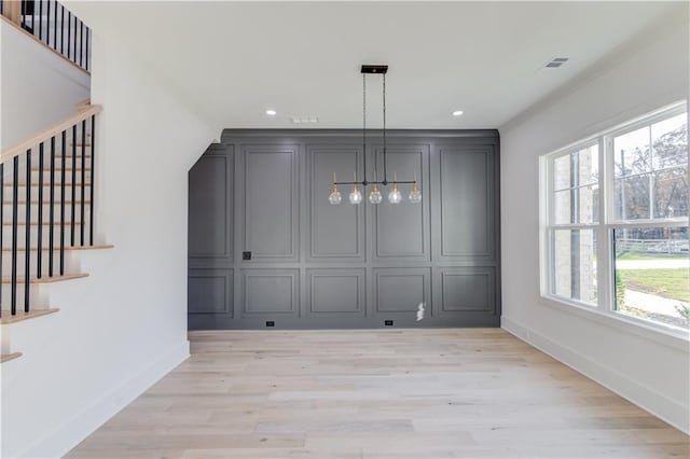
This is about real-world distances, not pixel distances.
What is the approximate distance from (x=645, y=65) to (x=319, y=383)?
367 centimetres

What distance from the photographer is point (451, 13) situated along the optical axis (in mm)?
2244

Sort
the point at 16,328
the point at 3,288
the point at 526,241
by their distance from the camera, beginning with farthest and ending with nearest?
1. the point at 526,241
2. the point at 3,288
3. the point at 16,328

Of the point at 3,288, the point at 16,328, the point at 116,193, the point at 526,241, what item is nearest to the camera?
the point at 16,328

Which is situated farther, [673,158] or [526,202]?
[526,202]

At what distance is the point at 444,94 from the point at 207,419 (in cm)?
364

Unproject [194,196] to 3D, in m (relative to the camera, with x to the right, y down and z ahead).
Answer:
(-2.12, -0.46, 4.85)

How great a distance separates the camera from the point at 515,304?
4.58 metres

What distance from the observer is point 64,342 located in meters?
2.17

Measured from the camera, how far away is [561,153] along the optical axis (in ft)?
12.3

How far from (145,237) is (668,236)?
4242mm

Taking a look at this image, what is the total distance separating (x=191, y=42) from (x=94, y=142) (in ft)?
3.42

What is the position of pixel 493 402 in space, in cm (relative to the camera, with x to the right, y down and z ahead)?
(118, 138, 275)

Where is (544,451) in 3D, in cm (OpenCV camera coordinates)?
(124, 138, 213)

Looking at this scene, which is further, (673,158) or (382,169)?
(382,169)

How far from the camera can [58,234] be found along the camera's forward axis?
263 centimetres

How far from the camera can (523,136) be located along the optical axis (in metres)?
4.33

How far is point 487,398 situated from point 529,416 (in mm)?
344

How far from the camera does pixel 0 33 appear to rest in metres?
2.95

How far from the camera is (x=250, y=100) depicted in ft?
12.3

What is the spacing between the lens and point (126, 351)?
280cm

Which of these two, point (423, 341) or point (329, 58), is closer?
point (329, 58)

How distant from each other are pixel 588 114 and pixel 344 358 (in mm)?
3405
